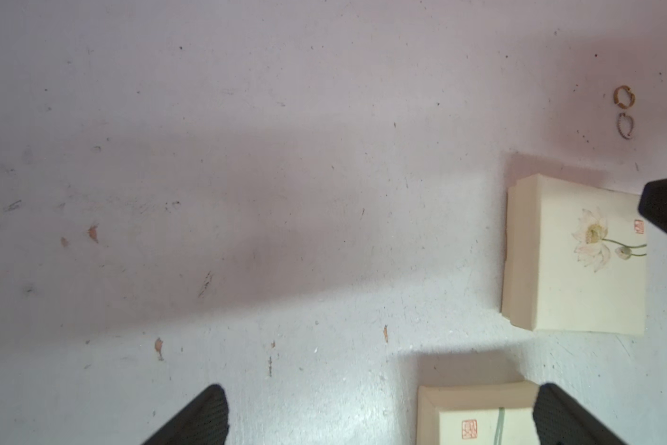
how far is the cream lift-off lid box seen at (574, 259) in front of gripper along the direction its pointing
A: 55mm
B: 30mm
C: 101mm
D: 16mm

C

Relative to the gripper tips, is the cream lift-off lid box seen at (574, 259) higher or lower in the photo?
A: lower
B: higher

B

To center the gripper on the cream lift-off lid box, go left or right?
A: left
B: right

B

